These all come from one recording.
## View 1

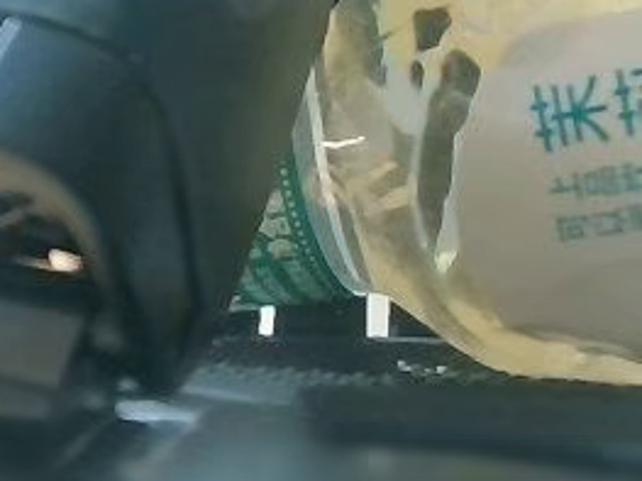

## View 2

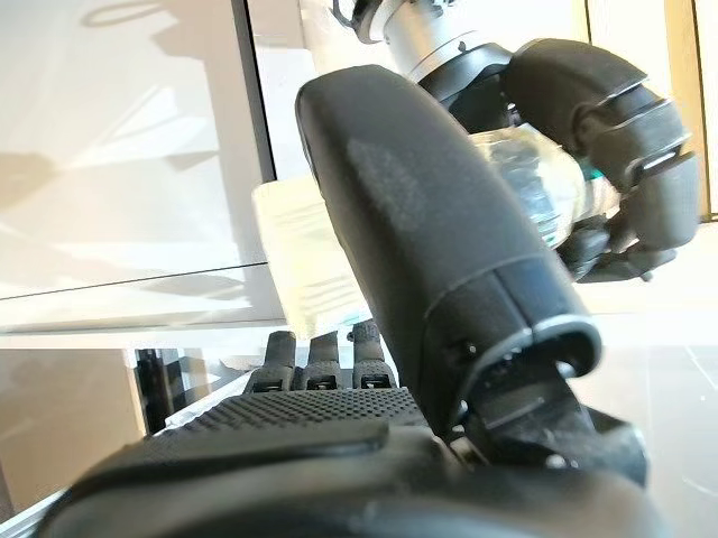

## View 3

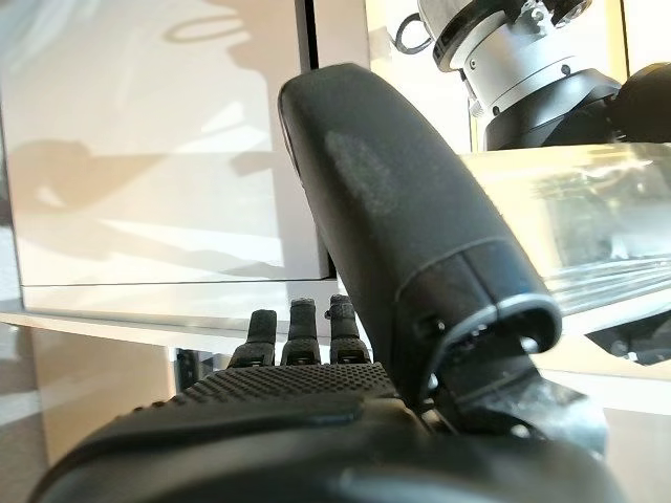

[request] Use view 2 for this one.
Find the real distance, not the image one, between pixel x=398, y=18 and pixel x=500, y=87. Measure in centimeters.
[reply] approximately 7.1 centimetres
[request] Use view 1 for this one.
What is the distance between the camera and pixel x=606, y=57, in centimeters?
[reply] approximately 7.5 centimetres
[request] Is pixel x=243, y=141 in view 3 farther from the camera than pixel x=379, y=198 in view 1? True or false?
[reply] true
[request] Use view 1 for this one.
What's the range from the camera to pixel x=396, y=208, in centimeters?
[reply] approximately 8.5 centimetres
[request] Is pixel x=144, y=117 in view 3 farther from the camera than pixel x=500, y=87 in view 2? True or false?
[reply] true
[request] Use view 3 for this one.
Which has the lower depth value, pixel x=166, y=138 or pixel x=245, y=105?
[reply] pixel x=245, y=105
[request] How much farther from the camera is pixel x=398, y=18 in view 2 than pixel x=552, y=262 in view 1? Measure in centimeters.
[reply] 11.4 centimetres
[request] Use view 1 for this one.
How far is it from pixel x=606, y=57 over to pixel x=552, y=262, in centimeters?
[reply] approximately 2.3 centimetres
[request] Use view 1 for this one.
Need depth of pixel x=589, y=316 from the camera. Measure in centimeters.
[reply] approximately 8.5 centimetres
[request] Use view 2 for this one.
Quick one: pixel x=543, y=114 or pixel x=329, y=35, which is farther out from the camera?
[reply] pixel x=329, y=35
